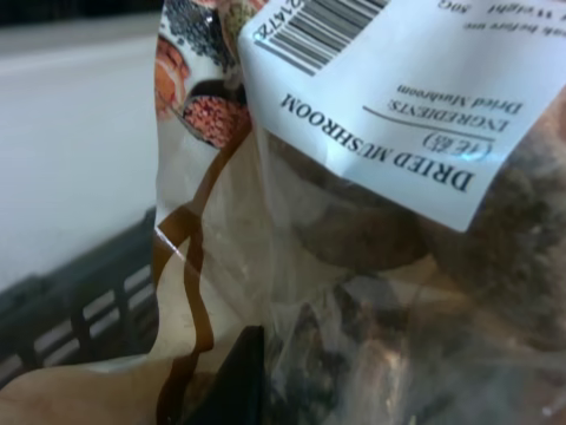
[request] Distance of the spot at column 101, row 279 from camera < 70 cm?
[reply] yes
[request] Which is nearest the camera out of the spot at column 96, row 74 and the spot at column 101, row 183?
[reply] the spot at column 96, row 74
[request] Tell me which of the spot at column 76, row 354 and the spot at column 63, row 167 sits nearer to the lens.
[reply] the spot at column 76, row 354
